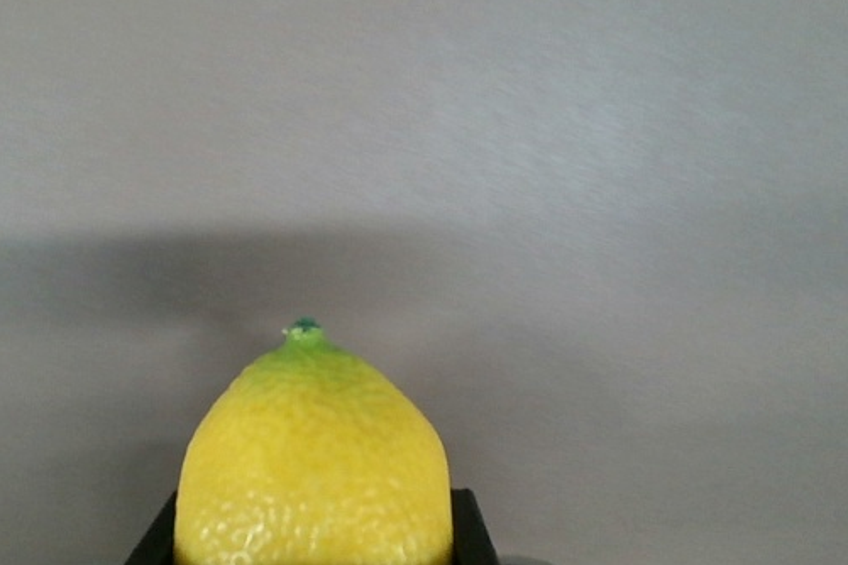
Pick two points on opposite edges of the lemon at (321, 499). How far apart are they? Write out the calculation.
Physical size ~ 5.3 cm
Opposite edges: (178, 499), (449, 499)
Apparent size = 449 - 178 = 271 px
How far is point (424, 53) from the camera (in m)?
0.203
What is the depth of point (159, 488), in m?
0.219
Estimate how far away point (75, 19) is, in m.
0.204
